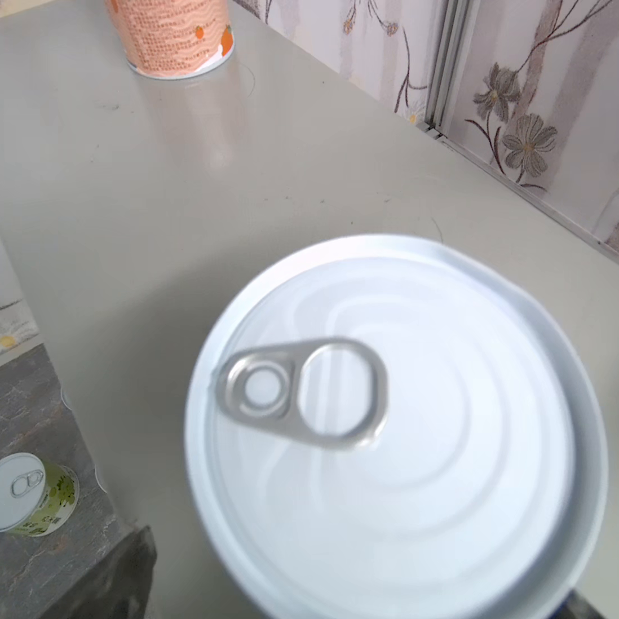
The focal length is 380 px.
Which way is the orange can at (173, 34), left or right of the gripper jaws?
Answer:
Left.
In this wrist-cam shot, should you move up or down to point straight at the orange can at (173, 34)?
Answer:
Up.
How far ahead of the fingertips is the orange can at (173, 34), measured along the gripper's pointing direction? (in centimetres)
Answer:
21.4 cm.
